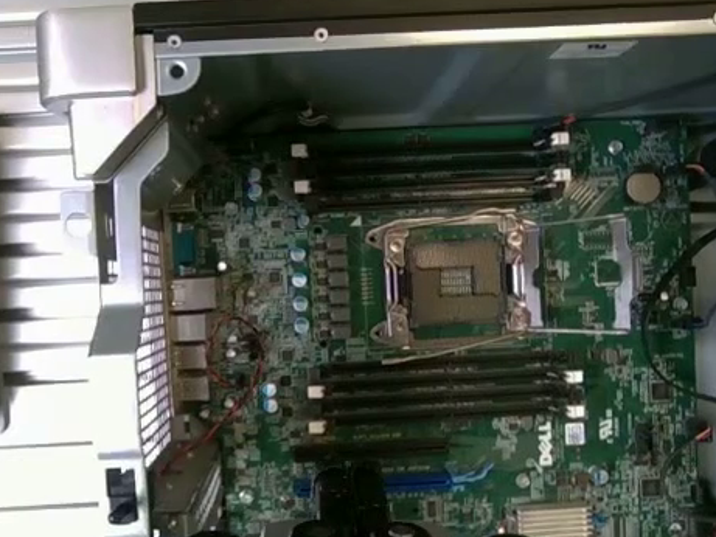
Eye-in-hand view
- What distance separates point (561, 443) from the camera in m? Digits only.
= 0.371
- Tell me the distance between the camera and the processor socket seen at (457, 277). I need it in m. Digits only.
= 0.366
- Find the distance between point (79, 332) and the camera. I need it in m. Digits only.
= 0.358
